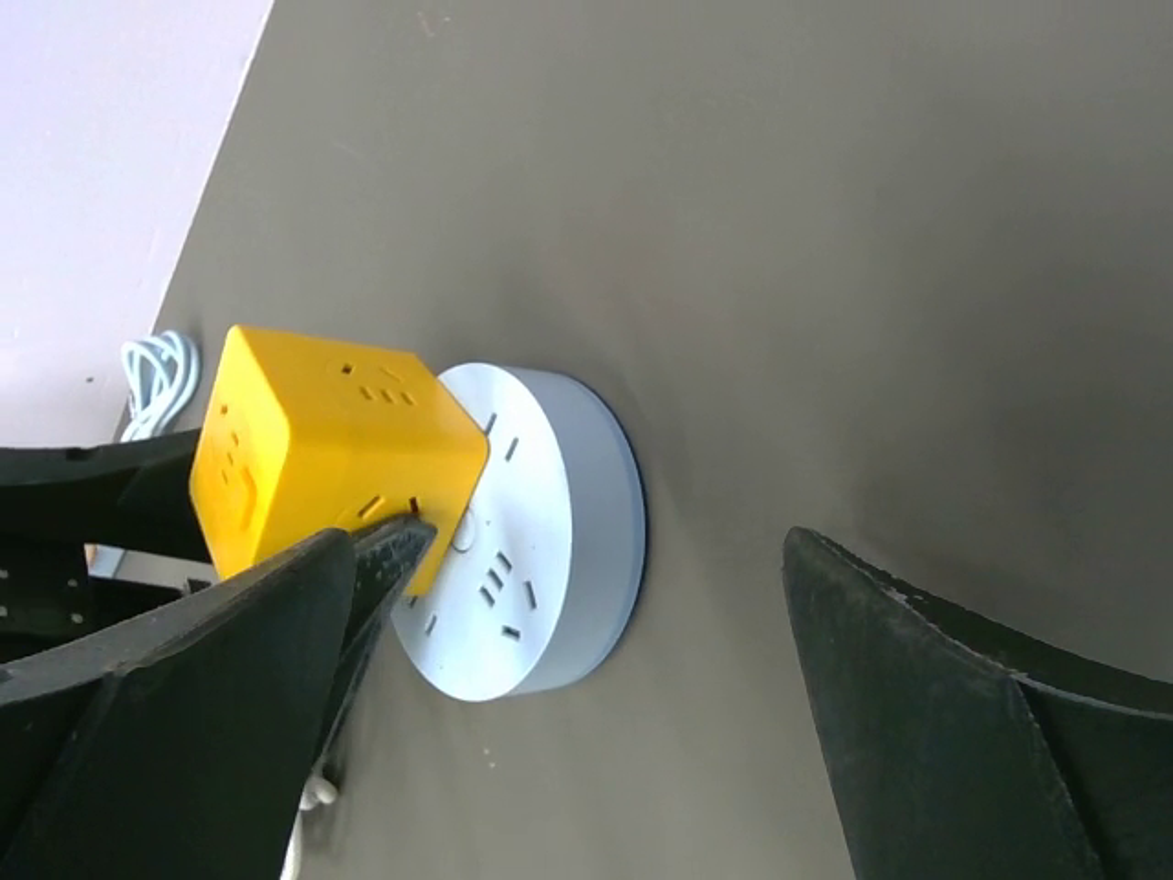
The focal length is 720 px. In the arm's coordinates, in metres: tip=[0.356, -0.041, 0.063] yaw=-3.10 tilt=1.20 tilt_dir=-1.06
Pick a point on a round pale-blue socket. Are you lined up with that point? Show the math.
Round pale-blue socket: pixel (550, 550)
Spot straight below the gripper: (723, 540)
Gap right in the image ~ -0.033 m
Gap up in the image ~ -0.004 m
Image right, in the arm's axes = (cos(yaw), sin(yaw)) = (cos(-3.10), sin(-3.10)) = (-0.999, -0.042)
Image up, in the arm's axes = (-sin(yaw), cos(yaw)) = (0.042, -0.999)
Move = gap right * image right + gap up * image up = -0.033 * (-0.999, -0.042) + (-0.004) * (0.042, -0.999) = (0.033, 0.005) m
Target = tip + move = (0.356, -0.041) + (0.033, 0.005) = (0.389, -0.036) m
Distance to move = sqrt(0.033**2 + 0.005**2) = 0.033 m
Lined up (within 0.02 m)? 0.033 >= 0.02, so no
